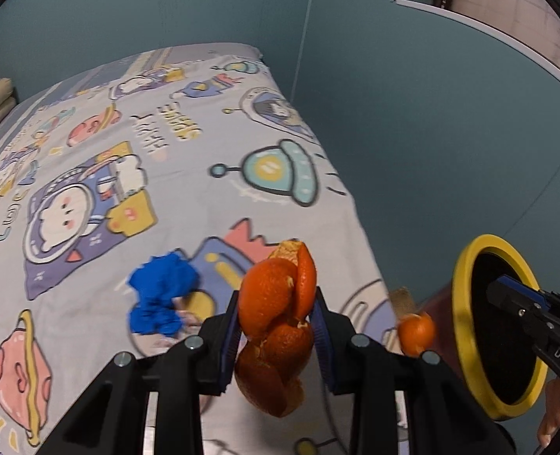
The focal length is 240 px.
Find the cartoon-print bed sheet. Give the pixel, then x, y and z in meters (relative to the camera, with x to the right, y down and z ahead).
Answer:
[119,167], at (-0.274, -0.106, 0.337)

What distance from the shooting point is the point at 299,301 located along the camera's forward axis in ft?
0.315

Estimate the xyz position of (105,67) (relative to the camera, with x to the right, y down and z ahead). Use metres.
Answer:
(-0.964, -0.915, 0.843)

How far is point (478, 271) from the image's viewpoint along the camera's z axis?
0.283m

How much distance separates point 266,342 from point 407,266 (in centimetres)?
71.3

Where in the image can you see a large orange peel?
[275, 324]

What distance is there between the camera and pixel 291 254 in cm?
11.1

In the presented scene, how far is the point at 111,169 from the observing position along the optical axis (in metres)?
0.333

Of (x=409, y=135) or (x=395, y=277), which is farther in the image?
(x=395, y=277)

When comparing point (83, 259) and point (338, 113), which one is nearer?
point (83, 259)

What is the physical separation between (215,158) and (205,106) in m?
0.207

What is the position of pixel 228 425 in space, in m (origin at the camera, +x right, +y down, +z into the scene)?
(-0.045, 0.176, 0.156)

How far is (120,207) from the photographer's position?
11.42 inches

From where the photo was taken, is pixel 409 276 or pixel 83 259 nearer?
pixel 83 259

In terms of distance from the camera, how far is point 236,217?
300 mm

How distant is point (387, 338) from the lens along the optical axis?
224 mm

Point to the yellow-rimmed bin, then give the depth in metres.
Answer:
(467,316), 0.179 metres

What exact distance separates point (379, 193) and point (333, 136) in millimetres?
417

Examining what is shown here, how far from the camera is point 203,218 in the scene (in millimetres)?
294

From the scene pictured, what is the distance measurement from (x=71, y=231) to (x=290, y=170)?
354mm
